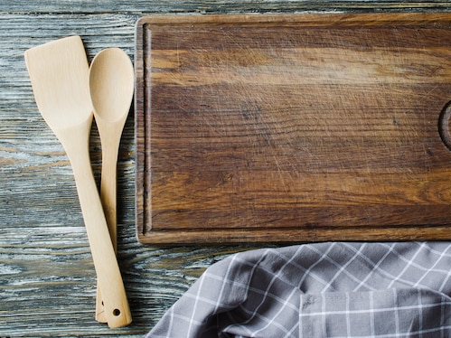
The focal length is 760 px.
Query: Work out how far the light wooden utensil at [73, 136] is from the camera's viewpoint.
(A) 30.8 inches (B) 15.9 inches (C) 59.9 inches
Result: (A) 30.8 inches
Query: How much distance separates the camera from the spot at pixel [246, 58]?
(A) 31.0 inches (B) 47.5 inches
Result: (A) 31.0 inches
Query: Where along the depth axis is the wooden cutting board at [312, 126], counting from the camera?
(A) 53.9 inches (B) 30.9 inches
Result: (B) 30.9 inches
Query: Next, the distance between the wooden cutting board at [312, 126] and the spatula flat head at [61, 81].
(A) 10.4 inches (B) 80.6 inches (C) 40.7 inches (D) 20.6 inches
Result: (A) 10.4 inches
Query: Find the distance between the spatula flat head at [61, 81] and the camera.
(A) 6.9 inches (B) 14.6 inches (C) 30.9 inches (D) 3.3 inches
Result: (C) 30.9 inches
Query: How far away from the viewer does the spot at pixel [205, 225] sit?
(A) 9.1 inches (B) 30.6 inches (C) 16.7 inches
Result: (B) 30.6 inches
